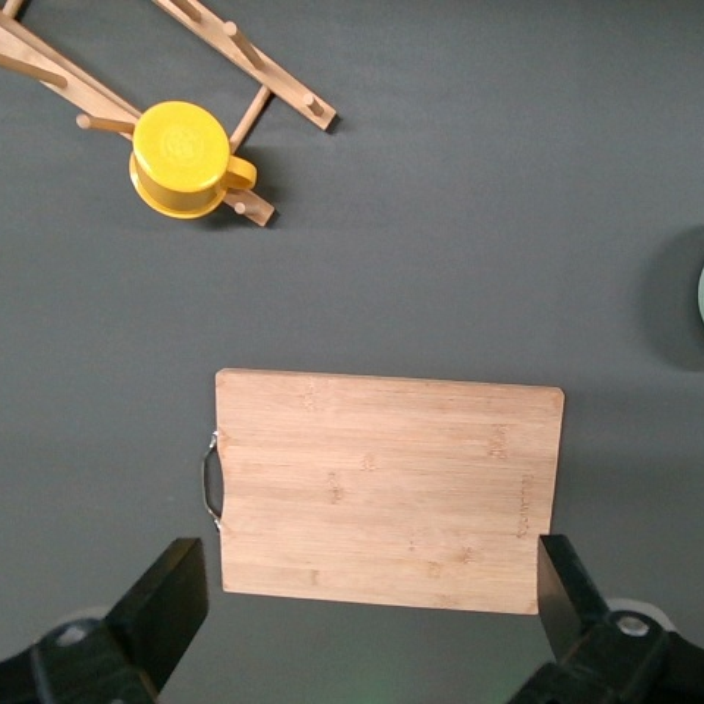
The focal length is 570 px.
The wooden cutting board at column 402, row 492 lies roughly 40 centimetres from the fingertips.
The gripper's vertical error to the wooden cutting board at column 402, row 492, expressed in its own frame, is 10 centimetres down.
